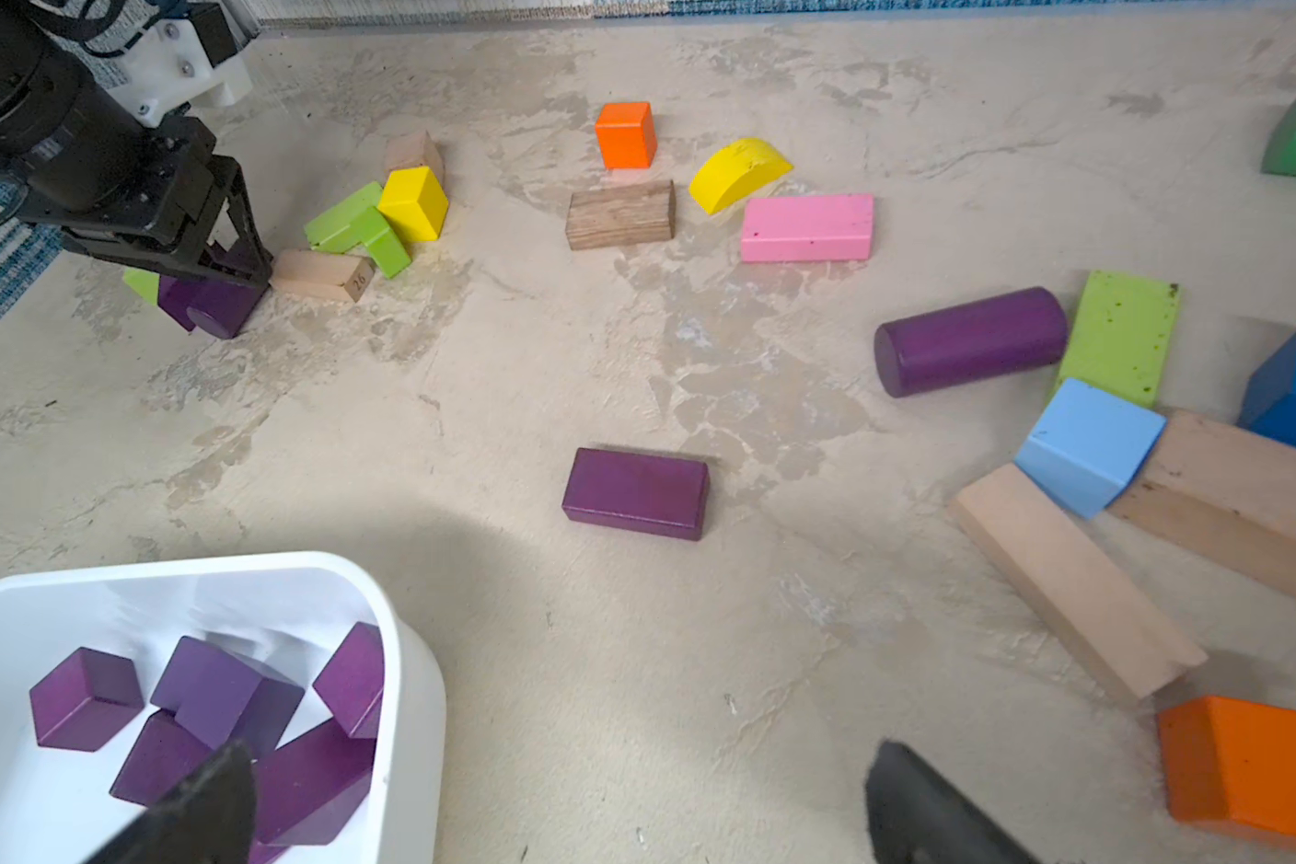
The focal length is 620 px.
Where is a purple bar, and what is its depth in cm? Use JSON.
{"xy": [993, 336], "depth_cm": 24.0}
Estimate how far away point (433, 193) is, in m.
0.40
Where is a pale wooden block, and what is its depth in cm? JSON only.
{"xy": [1122, 639], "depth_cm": 19.5}
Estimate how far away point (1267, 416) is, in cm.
21.0
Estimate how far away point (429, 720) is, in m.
0.23
